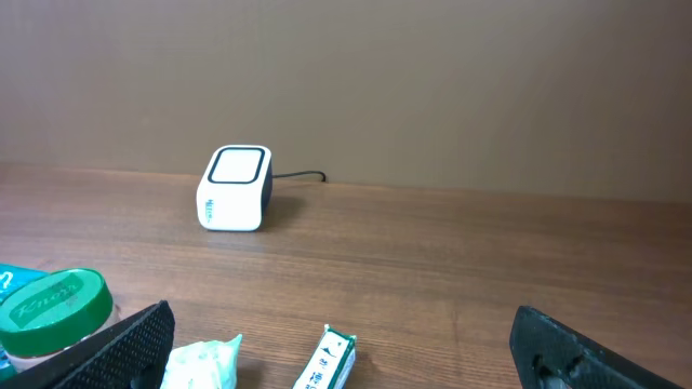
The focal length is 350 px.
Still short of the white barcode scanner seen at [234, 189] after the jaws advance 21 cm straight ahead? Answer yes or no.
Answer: yes
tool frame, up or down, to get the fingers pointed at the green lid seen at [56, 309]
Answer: down
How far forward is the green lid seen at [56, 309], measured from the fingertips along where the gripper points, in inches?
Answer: 4.4 in
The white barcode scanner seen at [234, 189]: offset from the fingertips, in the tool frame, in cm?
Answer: 15.1 cm left, 12.3 cm down, 36.4 cm forward
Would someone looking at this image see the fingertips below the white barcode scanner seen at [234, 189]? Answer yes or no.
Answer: yes
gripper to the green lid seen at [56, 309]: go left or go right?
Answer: left
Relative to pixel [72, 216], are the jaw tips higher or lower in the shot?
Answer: lower
